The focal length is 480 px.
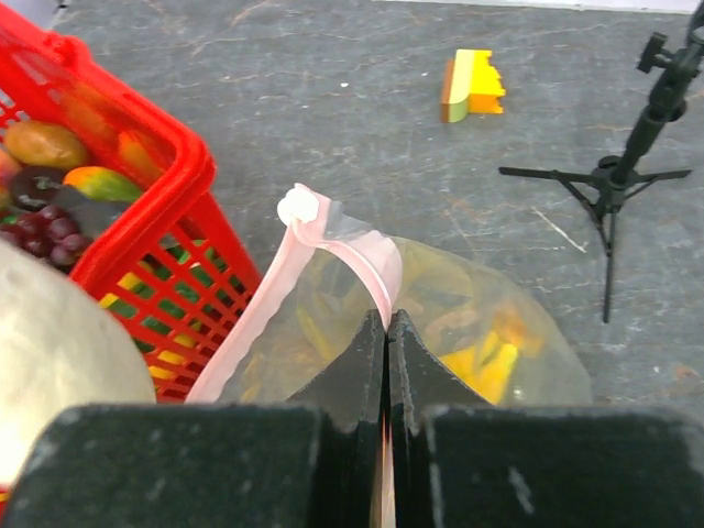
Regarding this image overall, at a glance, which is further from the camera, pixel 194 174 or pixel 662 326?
pixel 662 326

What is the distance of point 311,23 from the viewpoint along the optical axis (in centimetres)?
63.7

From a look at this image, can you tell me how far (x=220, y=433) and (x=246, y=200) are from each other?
52.6 centimetres

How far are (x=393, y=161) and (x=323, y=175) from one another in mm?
79

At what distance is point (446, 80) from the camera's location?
517mm

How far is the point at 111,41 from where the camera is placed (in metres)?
0.695

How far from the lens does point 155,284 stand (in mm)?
306

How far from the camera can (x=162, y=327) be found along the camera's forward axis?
0.359 meters

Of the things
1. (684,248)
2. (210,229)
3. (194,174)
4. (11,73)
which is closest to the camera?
(194,174)

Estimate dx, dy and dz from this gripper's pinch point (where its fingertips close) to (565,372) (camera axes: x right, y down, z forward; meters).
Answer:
(0.174, 0.077, 0.247)

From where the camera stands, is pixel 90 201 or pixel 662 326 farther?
pixel 90 201

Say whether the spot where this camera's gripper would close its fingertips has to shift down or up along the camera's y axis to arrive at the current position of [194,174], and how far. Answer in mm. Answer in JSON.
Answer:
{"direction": "up", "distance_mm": 66}

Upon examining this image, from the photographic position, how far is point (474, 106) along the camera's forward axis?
0.521 meters

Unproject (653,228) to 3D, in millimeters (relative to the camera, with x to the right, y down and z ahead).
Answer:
(295, -35, 439)

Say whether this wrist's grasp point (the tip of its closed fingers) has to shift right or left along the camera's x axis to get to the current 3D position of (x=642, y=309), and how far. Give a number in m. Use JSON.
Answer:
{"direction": "right", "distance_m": 0.254}

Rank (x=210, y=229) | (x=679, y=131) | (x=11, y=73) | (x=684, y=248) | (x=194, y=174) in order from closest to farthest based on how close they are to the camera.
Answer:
(x=194, y=174), (x=210, y=229), (x=684, y=248), (x=679, y=131), (x=11, y=73)

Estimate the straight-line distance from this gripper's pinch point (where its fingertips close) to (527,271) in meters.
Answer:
0.337

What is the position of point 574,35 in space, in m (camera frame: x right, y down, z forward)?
(0.268, -0.275, 0.549)

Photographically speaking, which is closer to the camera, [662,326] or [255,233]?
[662,326]

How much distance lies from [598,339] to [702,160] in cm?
22.7

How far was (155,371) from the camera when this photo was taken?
38.0cm

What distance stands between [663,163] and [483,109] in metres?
0.197

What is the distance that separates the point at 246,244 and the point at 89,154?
0.732 ft

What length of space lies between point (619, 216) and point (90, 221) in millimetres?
506

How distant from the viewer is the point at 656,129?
0.318m

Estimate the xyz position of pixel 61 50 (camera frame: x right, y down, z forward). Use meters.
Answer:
(-0.183, -0.135, 0.315)

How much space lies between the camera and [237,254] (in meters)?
0.370
